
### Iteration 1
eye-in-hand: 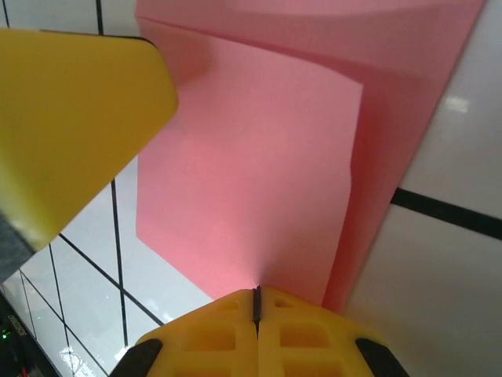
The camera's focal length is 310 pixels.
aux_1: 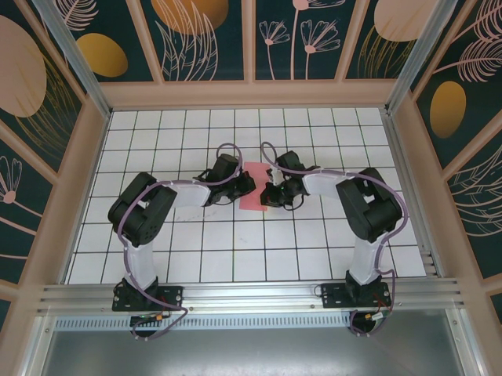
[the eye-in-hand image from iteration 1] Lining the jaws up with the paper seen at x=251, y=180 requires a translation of 2 mm to the left and 34 mm up.

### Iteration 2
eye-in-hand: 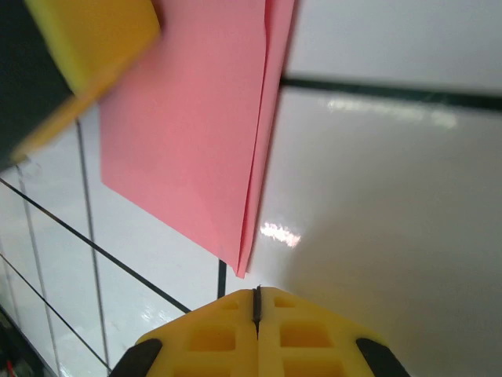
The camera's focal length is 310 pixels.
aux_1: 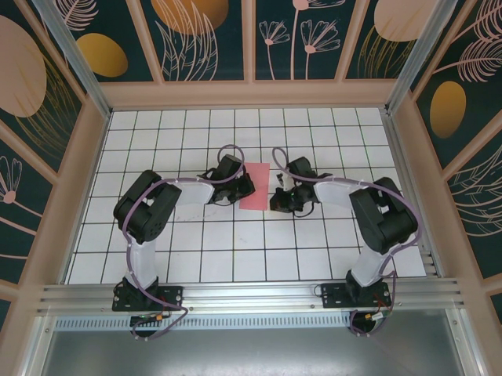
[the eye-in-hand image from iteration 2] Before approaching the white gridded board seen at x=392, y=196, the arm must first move 32 mm to the right and 38 mm up.
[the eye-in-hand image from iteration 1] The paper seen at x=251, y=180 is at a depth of 92 mm.
